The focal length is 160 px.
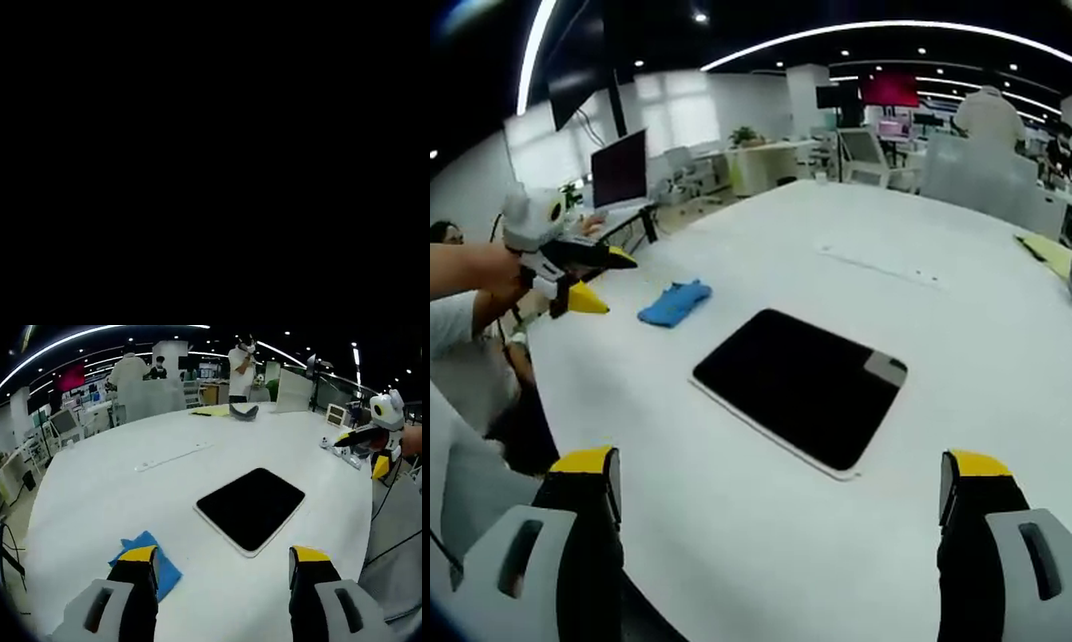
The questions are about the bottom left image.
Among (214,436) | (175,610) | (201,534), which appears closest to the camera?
(175,610)

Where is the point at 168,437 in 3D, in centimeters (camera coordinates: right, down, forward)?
(-17.7, -19.0, 61.9)

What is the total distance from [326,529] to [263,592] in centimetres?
20.0

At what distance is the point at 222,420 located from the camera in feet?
2.680

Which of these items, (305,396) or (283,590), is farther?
(305,396)

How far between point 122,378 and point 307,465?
225.6cm

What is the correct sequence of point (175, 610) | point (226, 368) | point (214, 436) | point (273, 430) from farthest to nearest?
point (226, 368) > point (273, 430) > point (214, 436) > point (175, 610)

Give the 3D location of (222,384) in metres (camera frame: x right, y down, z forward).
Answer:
(0.326, -3.113, 4.244)

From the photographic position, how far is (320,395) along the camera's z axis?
444.2cm

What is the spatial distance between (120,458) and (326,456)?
2.646 ft

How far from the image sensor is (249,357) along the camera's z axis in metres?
1.245

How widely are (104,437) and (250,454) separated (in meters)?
0.746

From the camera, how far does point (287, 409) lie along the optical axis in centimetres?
111.5

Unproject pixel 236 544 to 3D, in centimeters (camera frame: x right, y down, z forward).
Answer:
(4.3, 10.5, 25.3)

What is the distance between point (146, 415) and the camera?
0.919 meters

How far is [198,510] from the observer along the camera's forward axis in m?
0.312

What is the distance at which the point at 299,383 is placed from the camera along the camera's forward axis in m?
1.017

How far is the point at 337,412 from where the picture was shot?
0.957m

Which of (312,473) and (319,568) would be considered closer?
(319,568)

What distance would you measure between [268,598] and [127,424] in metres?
1.052

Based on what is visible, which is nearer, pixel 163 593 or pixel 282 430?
pixel 163 593

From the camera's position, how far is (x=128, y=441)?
23.95 inches

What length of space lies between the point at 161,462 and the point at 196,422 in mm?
415
